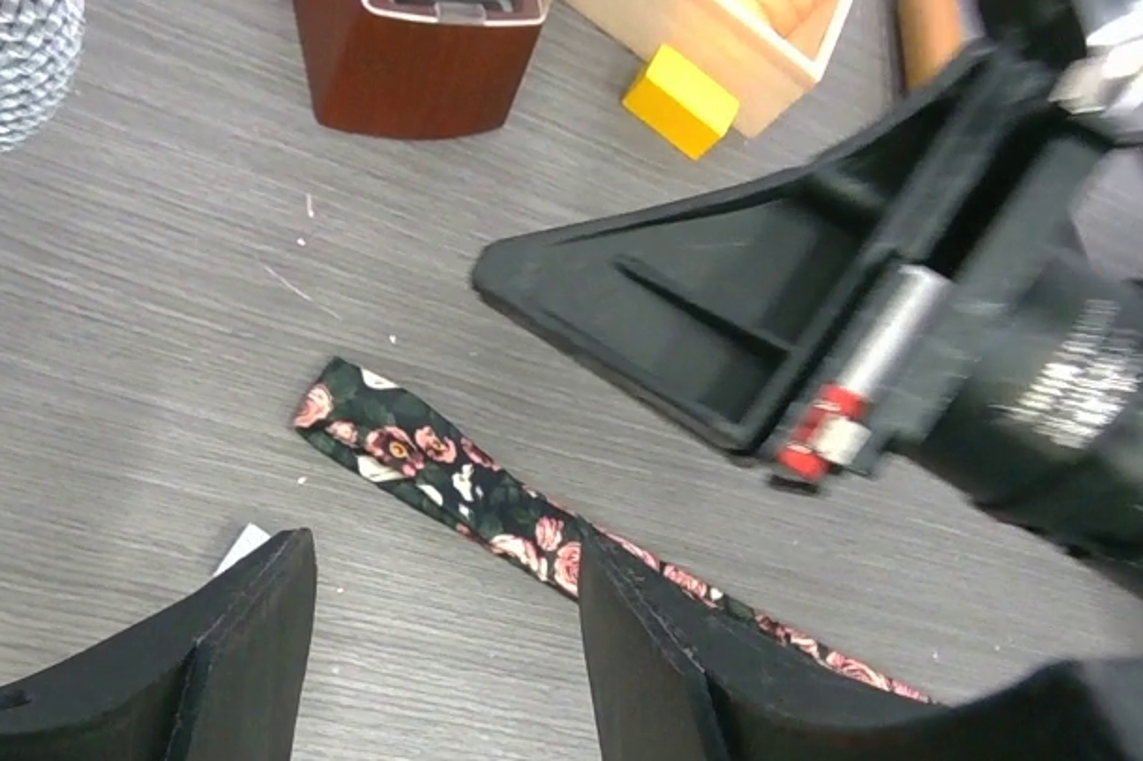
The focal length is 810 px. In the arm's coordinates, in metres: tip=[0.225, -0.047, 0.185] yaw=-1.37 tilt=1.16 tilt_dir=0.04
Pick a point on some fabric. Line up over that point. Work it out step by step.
Fabric: pixel (366, 422)
Spot straight below the gripper: (290, 611)
Error right in the picture ≈ 0.023 m
Error up in the picture ≈ 0.071 m
Picture right, in the arm's axes = (cos(yaw), sin(yaw)) = (cos(-1.37), sin(-1.37)) = (0.199, -0.980)
Picture up, in the arm's axes = (-sin(yaw), cos(yaw)) = (0.980, 0.199)
Move = error right × picture right + error up × picture up = 0.023 × (0.199, -0.980) + 0.071 × (0.980, 0.199) = (0.074, -0.008) m
Target = tip + move = (0.225, -0.047) + (0.074, -0.008) = (0.299, -0.055) m
Distance to move = √(0.074² + (-0.008)²) = 0.074 m
Already lined up (within 0.02 m)? 0.074 ≥ 0.02, so no
